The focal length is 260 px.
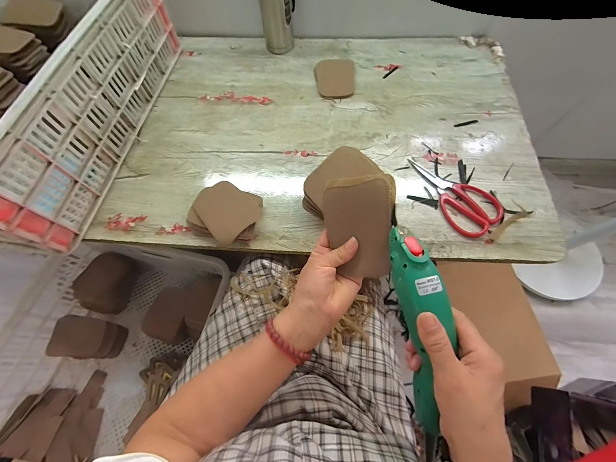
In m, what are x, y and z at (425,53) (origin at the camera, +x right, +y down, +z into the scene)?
(0.301, -0.456, 0.675)

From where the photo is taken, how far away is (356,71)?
0.652 m

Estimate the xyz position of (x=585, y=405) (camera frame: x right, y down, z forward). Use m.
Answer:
(0.758, 0.477, 0.718)

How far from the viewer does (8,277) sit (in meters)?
1.111

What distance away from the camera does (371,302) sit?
0.510 metres

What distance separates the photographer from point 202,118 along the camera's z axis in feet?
1.970

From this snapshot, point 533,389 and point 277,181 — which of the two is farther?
point 533,389

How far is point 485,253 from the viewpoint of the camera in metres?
0.451

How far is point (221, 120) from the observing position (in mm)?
596

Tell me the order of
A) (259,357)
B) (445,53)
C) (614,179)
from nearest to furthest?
(259,357)
(445,53)
(614,179)

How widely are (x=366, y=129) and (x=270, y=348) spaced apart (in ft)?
1.591

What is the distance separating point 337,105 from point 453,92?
0.276 metres

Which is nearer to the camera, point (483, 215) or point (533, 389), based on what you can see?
point (483, 215)

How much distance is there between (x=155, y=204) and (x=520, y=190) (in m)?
0.708

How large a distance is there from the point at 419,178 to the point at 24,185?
0.651 m

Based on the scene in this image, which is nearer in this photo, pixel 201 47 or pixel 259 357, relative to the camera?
pixel 259 357

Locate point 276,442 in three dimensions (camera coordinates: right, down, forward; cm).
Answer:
(-2.7, 18.0, 22.4)

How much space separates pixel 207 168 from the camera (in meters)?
0.542

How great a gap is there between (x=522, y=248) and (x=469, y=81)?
427 millimetres

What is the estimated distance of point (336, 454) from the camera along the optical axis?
24.8 cm

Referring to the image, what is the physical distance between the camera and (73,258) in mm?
693

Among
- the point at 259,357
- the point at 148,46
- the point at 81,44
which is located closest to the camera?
the point at 259,357

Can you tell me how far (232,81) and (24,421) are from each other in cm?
93.1
